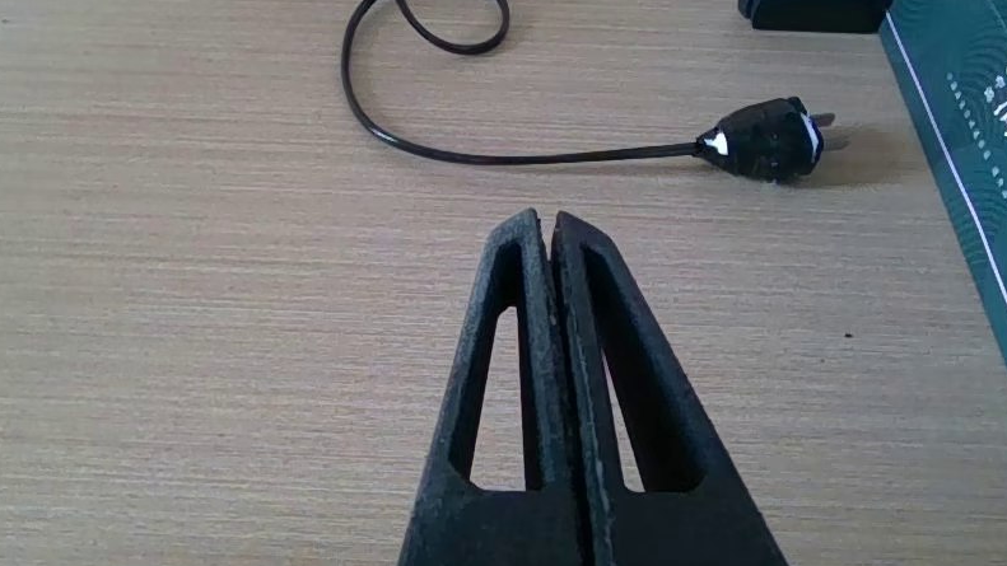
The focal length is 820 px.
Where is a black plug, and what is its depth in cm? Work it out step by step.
Position in the image: (760, 145)
Opposite edges: (715, 127), (826, 147)
Size in the image = sqrt((826 - 715)^2 + (147 - 127)^2) = 113 px
Actual size ≈ 4.9 cm
Depth = focal length * actual size / size in the image = 820 * 4.9 / 113 = 35.6 cm
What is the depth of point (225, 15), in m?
0.39
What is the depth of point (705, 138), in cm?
33.9
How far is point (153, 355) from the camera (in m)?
0.29
